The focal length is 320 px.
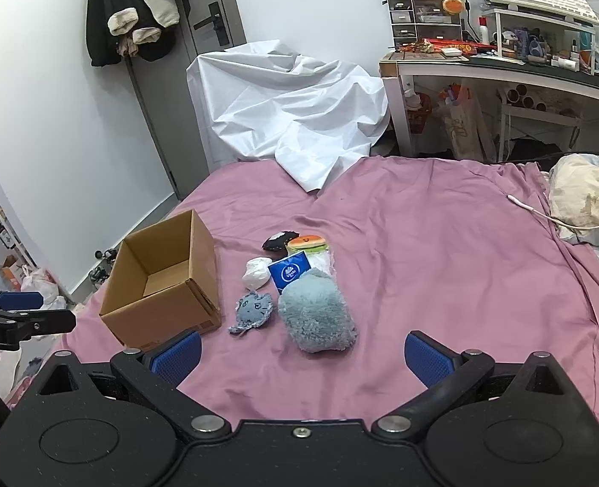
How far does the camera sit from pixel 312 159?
0.75m

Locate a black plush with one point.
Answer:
[279,241]

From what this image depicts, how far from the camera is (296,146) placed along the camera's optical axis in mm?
822

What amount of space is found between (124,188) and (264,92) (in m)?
1.04

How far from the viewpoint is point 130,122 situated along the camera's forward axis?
1.48 m

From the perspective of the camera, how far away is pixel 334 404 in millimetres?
288

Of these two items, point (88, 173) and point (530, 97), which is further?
point (88, 173)

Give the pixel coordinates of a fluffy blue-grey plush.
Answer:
(317, 311)

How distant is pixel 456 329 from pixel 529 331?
94 mm

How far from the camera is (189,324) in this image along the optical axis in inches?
16.08

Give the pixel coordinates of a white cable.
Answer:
[552, 219]

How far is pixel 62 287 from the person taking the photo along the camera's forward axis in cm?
122.4

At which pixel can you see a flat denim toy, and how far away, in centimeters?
(252, 311), 40.1 centimeters

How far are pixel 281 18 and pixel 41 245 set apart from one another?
141.7 centimetres

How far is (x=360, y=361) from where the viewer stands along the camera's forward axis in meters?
0.32

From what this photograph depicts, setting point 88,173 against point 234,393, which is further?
point 88,173

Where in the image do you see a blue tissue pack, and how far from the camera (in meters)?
(290, 270), 0.399 meters

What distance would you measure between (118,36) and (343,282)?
1444 millimetres

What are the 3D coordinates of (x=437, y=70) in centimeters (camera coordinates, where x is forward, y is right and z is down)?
(57.0, 29.7, -38.0)

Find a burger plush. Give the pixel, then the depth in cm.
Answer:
[306, 242], 46.9 cm

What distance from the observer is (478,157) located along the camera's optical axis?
2.878 feet

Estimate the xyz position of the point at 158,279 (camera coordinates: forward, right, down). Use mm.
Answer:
(543, -260, 65)

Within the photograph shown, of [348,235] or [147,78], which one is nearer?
[348,235]
